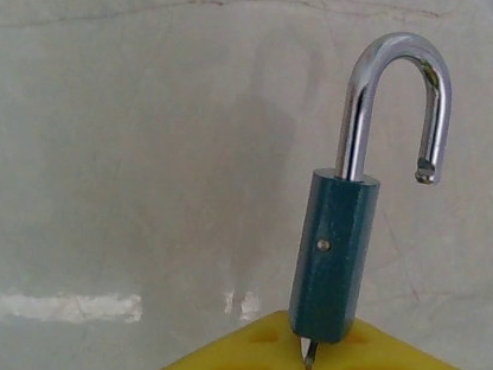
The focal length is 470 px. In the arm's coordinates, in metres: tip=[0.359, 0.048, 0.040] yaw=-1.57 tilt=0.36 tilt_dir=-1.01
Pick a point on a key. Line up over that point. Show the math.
Key: pixel (307, 351)
Spot straight below the gripper: (274, 273)
Offset right in the image ≈ -0.005 m (measured in the arm's xy plane; from this camera angle, the point appears right of the landing spot)
Offset up in the image ≈ 0.009 m (measured in the arm's xy plane; from this camera angle, the point appears below the landing spot)
Image right, in the arm's axes = (cos(yaw), sin(yaw)) = (cos(-1.57), sin(-1.57)) = (0.001, -1.000)
Image up, in the arm's axes = (-sin(yaw), cos(yaw)) = (1.000, 0.001)
Move = offset right × image right + offset up × image up = -0.005 × (0.001, -1.000) + 0.009 × (1.000, 0.001) = (0.009, 0.005) m
Goal = tip + move = (0.359, 0.048) + (0.009, 0.005) = (0.368, 0.053) m
Length of the move = √(0.009² + 0.005²) = 0.010 m
Lined up already (within 0.02 m)? 0.010 < 0.02, so yes
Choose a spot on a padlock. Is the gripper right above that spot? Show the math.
Padlock: pixel (333, 257)
Spot straight below the gripper: (274, 273)
Offset right in the image ≈ -0.002 m
Offset up in the image ≈ 0.026 m
Image right, in the arm's axes = (cos(yaw), sin(yaw)) = (cos(-1.57), sin(-1.57)) = (0.001, -1.000)
Image up, in the arm's axes = (-sin(yaw), cos(yaw)) = (1.000, 0.001)
Move = offset right × image right + offset up × image up = -0.002 × (0.001, -1.000) + 0.026 × (1.000, 0.001) = (0.026, 0.002) m
Goal = tip + move = (0.359, 0.048) + (0.026, 0.002) = (0.385, 0.050) m
Length of the move = √(0.026² + 0.002²) = 0.026 m
Lined up (within 0.02 m)? 0.026 ≥ 0.02, so no
